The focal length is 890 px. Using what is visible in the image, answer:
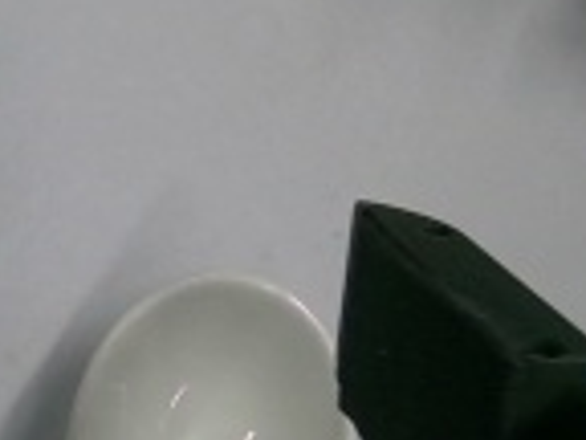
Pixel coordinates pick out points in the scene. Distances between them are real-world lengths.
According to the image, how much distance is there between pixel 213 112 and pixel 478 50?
0.080m

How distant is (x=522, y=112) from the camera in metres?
0.232

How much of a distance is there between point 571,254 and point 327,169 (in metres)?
0.057

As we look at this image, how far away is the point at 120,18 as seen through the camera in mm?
194

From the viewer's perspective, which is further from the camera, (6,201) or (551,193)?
(551,193)

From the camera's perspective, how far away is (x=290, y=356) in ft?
0.535

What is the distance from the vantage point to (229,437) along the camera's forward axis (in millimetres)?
152

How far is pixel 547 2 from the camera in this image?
0.262 meters

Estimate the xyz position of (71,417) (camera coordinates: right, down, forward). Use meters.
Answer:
(-0.036, 0.033, 0.142)

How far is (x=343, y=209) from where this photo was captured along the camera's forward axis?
0.628 ft

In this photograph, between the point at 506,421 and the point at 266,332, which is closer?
the point at 506,421

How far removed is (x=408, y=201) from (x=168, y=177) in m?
0.054

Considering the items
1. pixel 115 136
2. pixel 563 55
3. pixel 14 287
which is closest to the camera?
pixel 14 287

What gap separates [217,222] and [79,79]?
4.2 cm

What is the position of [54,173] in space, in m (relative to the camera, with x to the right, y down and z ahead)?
(-0.046, -0.009, 0.166)

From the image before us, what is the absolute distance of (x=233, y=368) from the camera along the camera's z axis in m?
0.157

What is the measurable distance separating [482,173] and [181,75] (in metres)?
0.072

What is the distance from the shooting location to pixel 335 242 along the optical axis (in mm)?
186

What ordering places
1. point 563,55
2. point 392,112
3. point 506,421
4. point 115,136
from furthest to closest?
point 563,55 → point 392,112 → point 115,136 → point 506,421

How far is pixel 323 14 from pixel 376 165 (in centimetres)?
4.4

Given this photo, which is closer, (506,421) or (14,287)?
(506,421)

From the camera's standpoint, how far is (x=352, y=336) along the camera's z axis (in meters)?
0.098

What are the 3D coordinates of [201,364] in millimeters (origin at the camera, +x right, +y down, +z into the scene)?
(-16, 25, 155)
